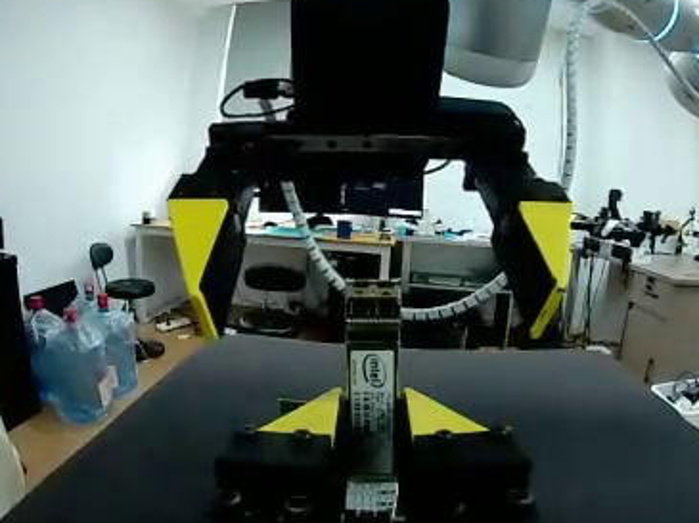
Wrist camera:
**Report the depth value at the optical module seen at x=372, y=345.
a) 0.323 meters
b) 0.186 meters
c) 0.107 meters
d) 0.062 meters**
c)

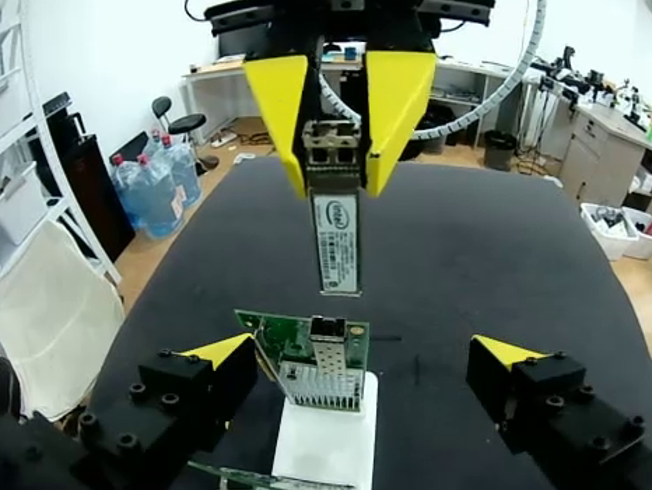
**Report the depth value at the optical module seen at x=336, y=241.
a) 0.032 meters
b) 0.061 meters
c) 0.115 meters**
c)

